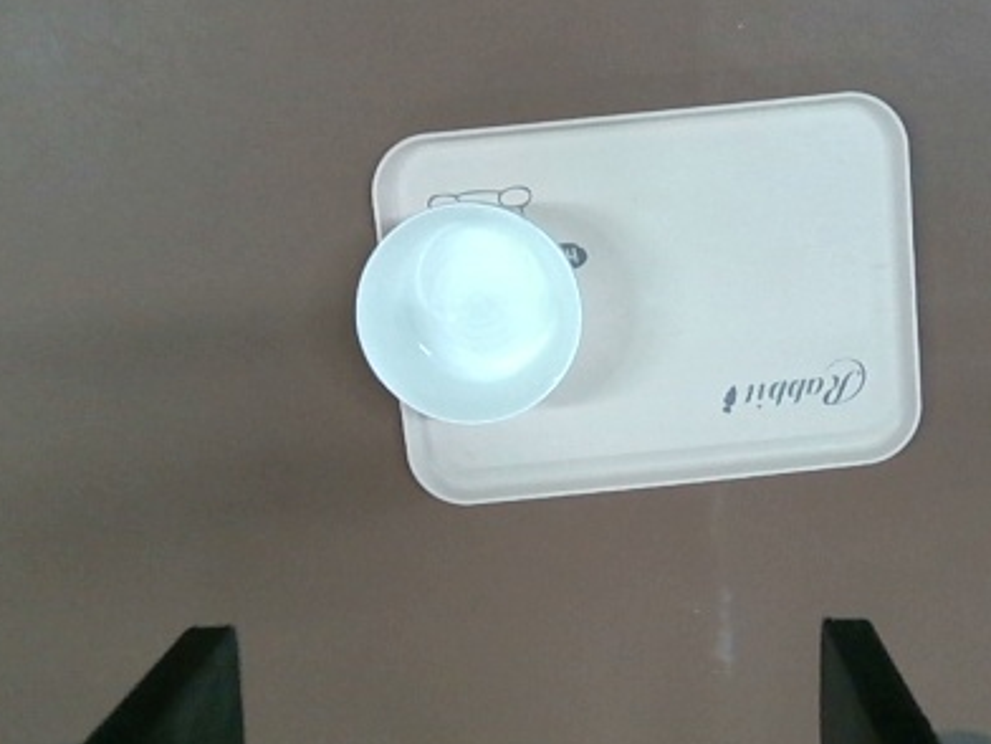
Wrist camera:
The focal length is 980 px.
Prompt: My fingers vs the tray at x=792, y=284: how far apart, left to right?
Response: 0.124 metres right.

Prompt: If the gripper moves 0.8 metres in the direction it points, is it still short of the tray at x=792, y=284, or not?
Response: No.

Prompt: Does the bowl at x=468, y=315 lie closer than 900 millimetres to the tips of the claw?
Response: Yes.

